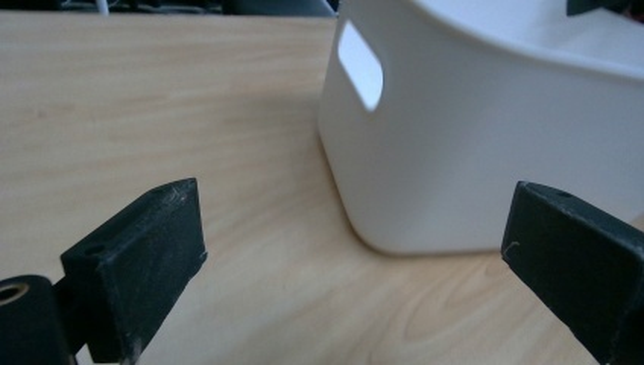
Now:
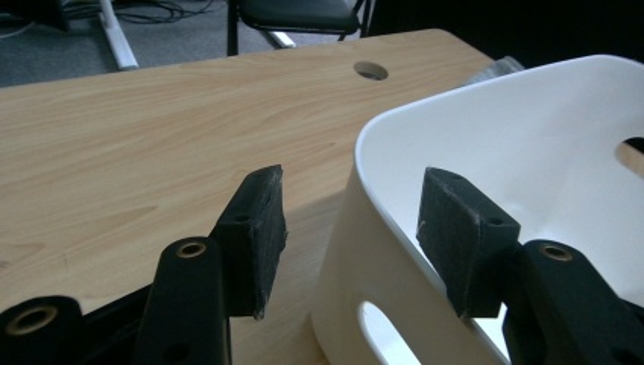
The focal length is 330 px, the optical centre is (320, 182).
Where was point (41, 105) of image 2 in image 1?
[65, 27]
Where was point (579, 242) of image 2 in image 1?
hidden
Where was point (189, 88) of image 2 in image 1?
[192, 31]
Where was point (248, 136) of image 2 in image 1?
[243, 65]
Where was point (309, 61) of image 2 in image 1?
[296, 26]
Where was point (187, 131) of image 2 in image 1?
[191, 56]
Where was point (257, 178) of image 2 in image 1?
on the gripper
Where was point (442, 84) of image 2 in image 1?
hidden
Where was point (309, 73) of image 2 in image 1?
[295, 34]
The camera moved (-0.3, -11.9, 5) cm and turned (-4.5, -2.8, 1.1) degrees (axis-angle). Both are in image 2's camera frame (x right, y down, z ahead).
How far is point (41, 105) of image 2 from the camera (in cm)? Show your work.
In image 1: (65, 27)
Lens distortion: small
Without the rotation = (65, 27) rotated by (4.5, 2.8, -1.1) degrees = (77, 5)
Shift in y = 5 - 105 = -100 px
Pixels from centre = 5 - 182 = -177 px
Depth = (focal length * move down - pixels from centre * move ahead) / shift = (330 * (-11.9) - (-177) * 5) / (-100) = (-3927 - (-885)) / (-100) = -3042 / (-100) = 30.4 cm
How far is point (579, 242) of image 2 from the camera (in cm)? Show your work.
In image 1: hidden, so can't triangulate
Depth by eye ≈ 28.2 cm
